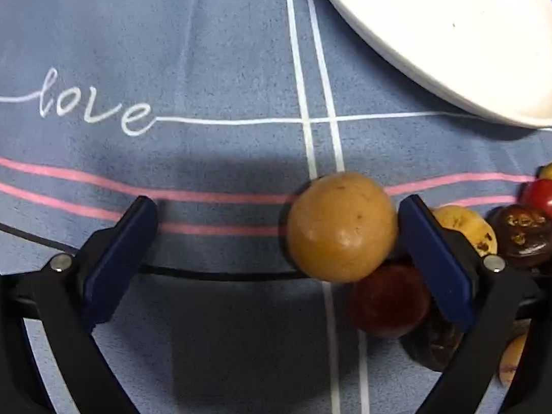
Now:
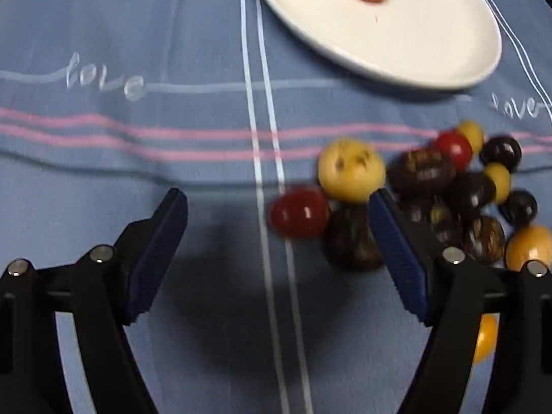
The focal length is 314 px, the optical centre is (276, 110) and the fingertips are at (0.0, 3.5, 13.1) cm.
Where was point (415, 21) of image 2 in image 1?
[493, 30]
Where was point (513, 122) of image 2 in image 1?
out of view
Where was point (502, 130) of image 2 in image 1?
out of view
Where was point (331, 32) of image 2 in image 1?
[410, 41]
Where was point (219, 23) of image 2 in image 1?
[257, 23]
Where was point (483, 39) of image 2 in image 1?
out of view
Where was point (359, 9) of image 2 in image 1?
[433, 11]
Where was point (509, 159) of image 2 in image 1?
out of view
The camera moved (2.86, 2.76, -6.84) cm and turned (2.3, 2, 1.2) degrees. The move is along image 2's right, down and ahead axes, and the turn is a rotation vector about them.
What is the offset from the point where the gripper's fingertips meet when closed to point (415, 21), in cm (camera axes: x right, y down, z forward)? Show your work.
Match in image 1: (493, 30)
Lens distortion: too large to triangulate
Estimated depth ≈ 27.9 cm
Right of the camera ≈ 13.7 cm
Down from the camera ≈ -8.7 cm
Offset = (right, down, depth) − fingertips = (13.7, -8.7, 27.9) − (0.0, 3.5, 13.1) = (13.7, -12.2, 14.8) cm
Would closing now pinch that exact spot? no
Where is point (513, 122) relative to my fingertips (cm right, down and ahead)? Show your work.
Match in image 1: out of view, so can't triangulate
Estimated depth ≈ 23.3 cm
Right of the camera ≈ 22.3 cm
Down from the camera ≈ 1.2 cm
Offset = (right, down, depth) − fingertips = (22.3, 1.2, 23.3) − (0.0, 3.5, 13.1) = (22.3, -2.3, 10.2) cm
Would closing now pinch that exact spot? no
